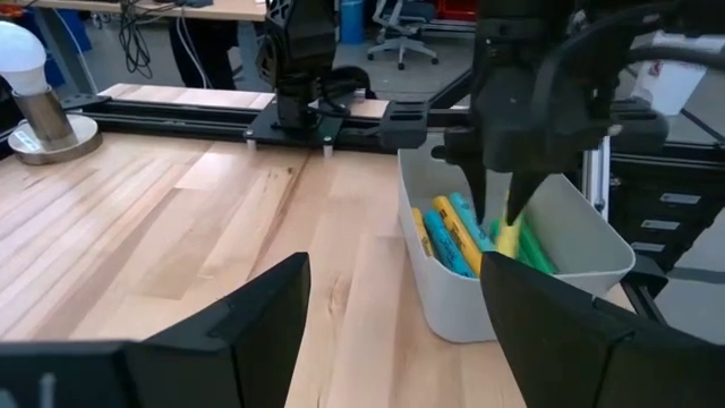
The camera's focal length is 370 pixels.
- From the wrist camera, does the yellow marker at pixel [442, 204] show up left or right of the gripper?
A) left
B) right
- B
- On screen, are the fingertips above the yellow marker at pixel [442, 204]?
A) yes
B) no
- B
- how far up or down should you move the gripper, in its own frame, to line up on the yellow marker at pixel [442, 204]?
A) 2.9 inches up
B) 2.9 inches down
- B
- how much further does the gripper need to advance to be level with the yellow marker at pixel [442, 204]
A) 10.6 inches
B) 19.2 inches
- A
